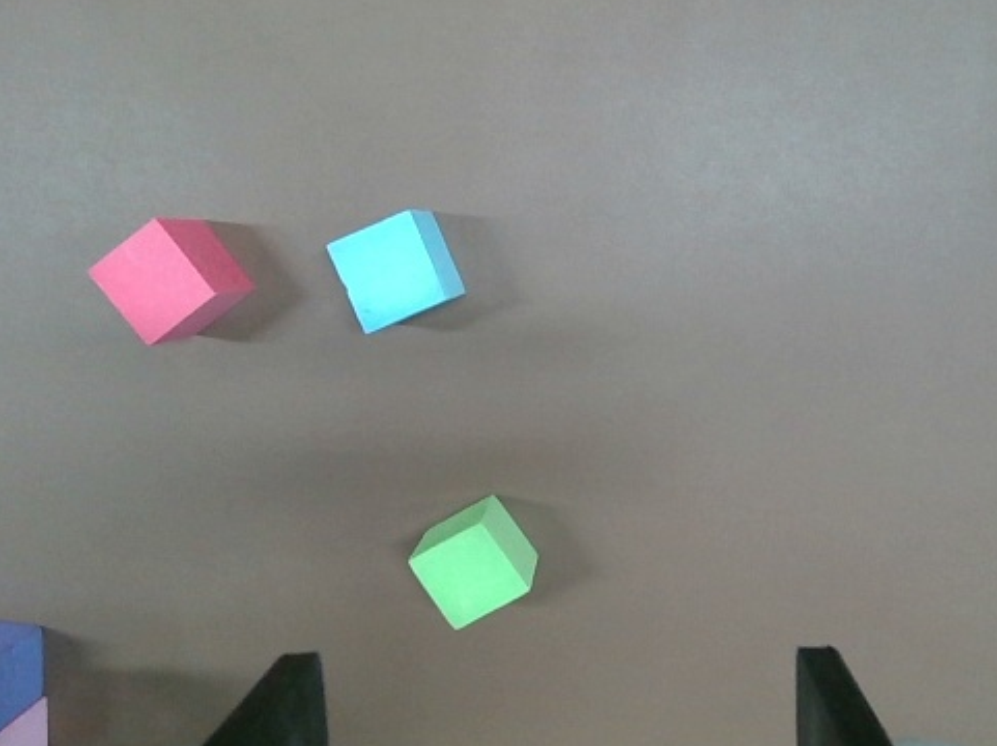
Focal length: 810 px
<question>Where in the image can you see the green block?</question>
<answer>(469,560)</answer>
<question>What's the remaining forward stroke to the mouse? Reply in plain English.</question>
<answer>I can't spot any mouse.</answer>
